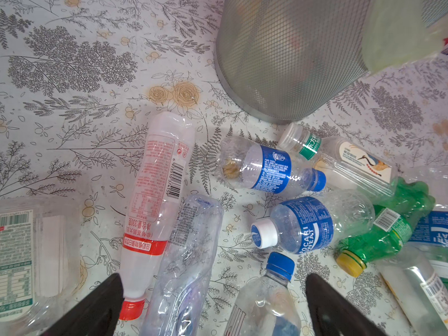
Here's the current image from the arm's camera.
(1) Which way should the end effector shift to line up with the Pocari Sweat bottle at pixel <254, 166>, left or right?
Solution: right
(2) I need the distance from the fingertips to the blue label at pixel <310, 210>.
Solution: around 0.175 m
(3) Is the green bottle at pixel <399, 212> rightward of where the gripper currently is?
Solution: yep
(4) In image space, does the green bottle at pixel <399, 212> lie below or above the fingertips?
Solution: above
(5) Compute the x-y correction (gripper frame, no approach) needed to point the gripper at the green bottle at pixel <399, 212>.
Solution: 0.258 m to the right, 0.071 m down
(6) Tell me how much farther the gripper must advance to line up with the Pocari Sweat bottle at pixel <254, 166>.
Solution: around 0.144 m
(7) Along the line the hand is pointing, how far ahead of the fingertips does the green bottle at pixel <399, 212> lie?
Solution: around 0.148 m
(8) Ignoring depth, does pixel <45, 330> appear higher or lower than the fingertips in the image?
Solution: lower
